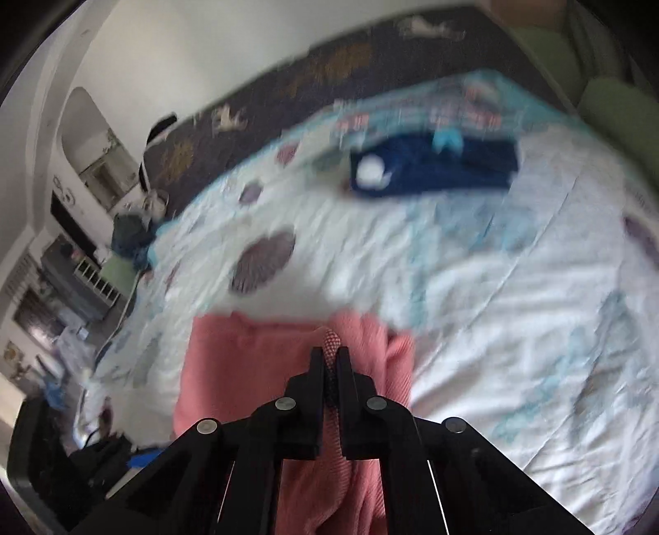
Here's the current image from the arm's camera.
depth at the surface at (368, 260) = 22.7 cm
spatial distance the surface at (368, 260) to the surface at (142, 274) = 126.0 cm
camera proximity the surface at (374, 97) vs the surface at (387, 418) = the surface at (387, 418)
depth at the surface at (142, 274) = 101.9 cm
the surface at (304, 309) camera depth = 22.3 cm
